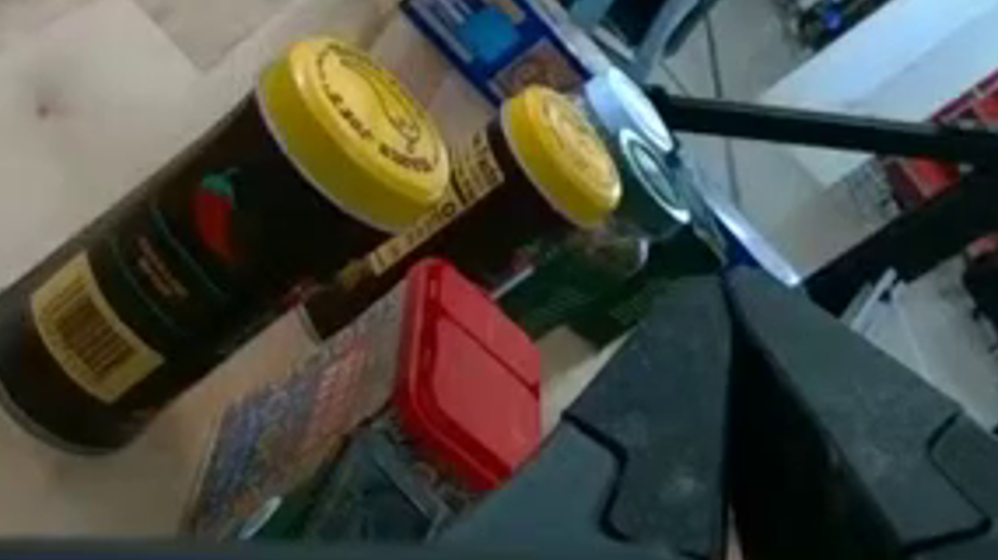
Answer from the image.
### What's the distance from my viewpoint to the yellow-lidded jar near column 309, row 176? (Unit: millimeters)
242 mm.

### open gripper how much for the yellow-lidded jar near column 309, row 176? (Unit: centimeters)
4.2 cm.

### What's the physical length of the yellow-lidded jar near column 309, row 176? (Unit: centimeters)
11.9 cm.

